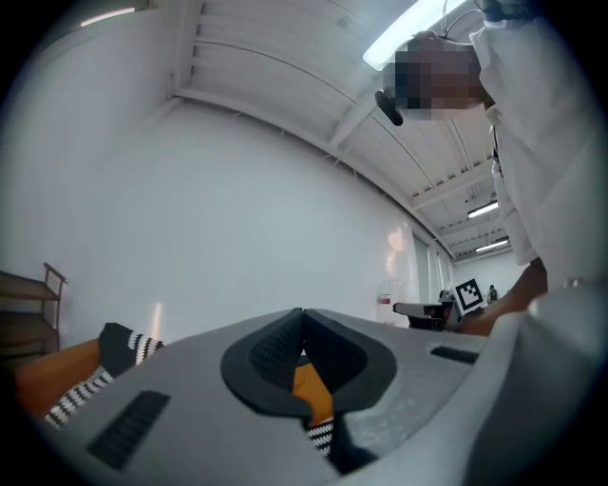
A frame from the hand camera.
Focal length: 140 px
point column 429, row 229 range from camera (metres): 2.72
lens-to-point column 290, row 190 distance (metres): 1.30
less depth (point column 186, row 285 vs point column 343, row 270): point column 186, row 285
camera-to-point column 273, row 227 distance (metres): 1.11
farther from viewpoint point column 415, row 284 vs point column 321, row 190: point column 415, row 284
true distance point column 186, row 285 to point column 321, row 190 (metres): 1.45
